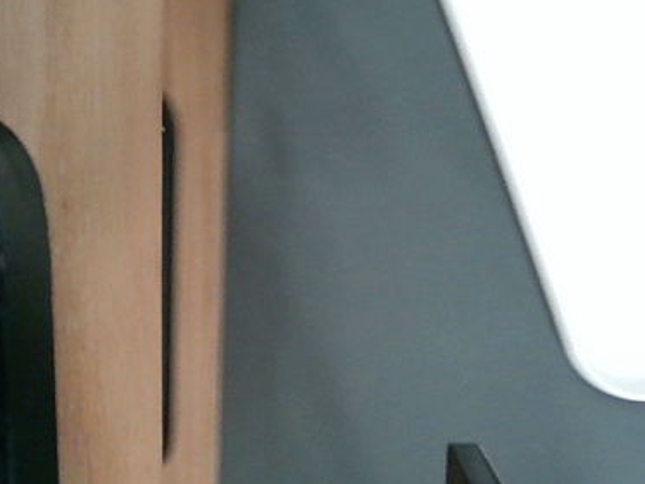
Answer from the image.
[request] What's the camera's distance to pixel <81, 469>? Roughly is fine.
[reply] 0.18 meters
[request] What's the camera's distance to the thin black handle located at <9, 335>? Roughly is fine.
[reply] 0.10 meters
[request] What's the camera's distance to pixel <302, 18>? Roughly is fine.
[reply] 0.36 meters
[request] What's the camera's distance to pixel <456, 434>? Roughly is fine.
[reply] 0.38 meters
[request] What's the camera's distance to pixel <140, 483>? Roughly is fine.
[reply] 0.21 meters
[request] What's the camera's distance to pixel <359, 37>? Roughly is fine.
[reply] 0.35 meters
